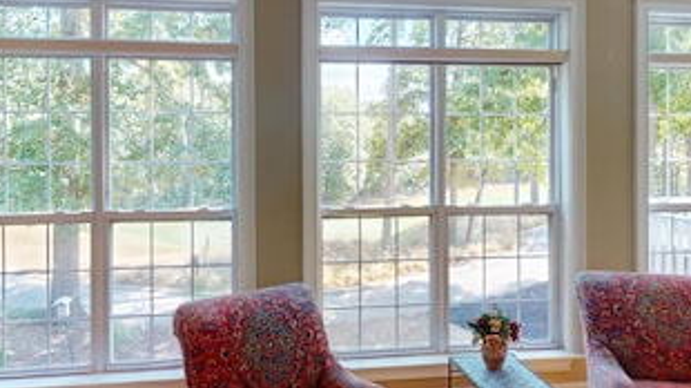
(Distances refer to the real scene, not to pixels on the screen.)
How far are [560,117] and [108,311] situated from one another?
291 centimetres

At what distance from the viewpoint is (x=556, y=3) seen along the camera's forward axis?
144 inches

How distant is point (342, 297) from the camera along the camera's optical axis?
356cm

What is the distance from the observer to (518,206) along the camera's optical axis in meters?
3.77

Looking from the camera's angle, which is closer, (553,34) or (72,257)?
(72,257)

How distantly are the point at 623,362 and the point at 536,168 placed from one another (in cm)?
127

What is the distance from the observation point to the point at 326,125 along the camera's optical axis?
11.5 ft

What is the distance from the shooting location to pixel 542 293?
12.6ft

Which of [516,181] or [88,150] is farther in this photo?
[516,181]

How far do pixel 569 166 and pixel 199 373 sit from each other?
8.26ft

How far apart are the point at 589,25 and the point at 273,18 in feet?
6.21

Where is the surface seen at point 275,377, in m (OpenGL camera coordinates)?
(-0.31, -0.79, -2.54)

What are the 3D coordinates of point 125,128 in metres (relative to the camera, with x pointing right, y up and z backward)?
(-1.23, 0.37, -3.25)

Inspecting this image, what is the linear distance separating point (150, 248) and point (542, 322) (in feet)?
8.01

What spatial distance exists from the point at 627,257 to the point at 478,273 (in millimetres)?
899

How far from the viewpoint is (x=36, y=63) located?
314 cm

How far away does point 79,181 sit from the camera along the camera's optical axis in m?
3.19

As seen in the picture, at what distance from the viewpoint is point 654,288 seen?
3.06 meters

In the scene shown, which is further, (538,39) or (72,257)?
(538,39)

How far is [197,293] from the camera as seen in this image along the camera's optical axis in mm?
3369

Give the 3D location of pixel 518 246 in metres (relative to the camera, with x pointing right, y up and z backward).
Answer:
(1.06, -0.33, -3.81)
